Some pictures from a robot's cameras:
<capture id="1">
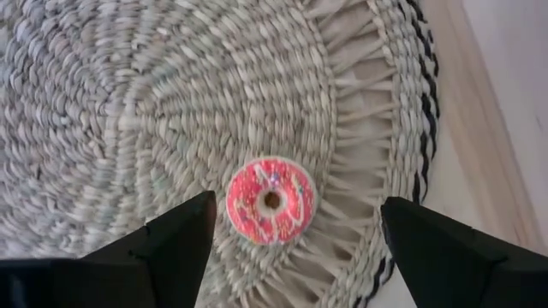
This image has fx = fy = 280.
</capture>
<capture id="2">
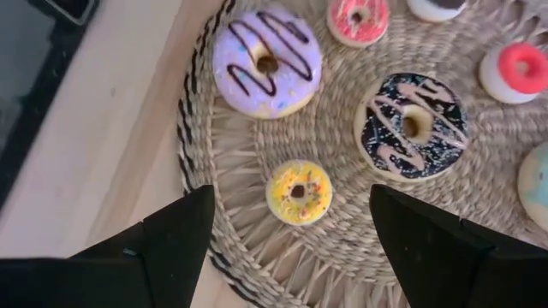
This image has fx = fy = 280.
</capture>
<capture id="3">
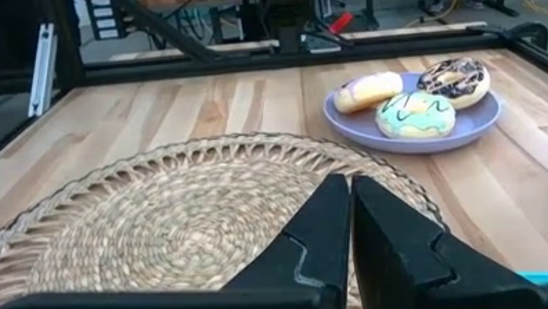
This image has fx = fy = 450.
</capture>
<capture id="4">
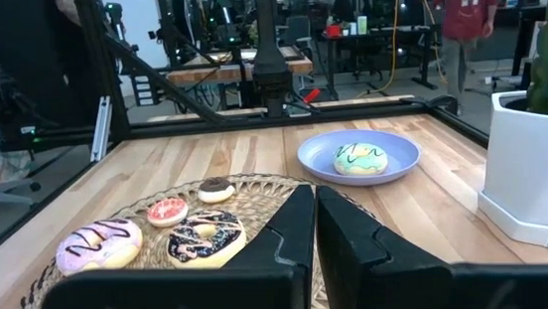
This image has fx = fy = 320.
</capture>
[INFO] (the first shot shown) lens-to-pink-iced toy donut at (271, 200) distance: 14.8 centimetres
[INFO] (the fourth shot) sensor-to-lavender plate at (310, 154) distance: 56.0 centimetres
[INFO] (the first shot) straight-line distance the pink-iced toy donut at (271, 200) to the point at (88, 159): 11.1 centimetres
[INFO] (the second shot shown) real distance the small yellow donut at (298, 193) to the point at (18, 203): 22.1 centimetres
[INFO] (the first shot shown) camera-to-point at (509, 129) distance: 16.6 centimetres
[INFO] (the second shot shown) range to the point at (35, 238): 21.6 centimetres
